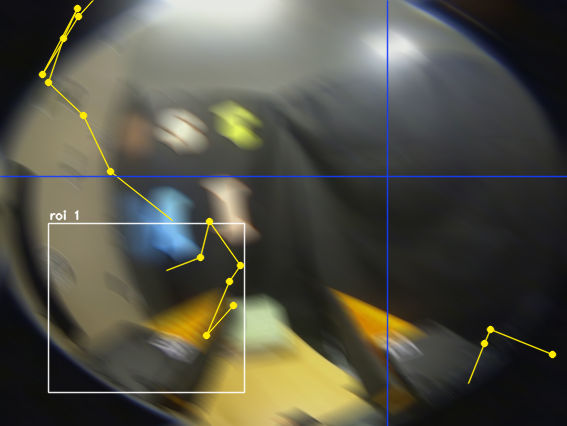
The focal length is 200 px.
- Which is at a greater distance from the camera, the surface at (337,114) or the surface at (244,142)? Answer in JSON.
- {"result": "surface at (244,142)"}
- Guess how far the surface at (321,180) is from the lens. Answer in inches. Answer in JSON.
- {"result_in": 31.3}
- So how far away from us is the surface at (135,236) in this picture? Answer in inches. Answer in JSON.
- {"result_in": 14.5}
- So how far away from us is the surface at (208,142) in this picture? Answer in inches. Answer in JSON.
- {"result_in": 33.1}
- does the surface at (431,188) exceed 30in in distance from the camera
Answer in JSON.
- {"result": false}
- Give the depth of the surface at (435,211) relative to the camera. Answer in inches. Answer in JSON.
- {"result_in": 19.8}
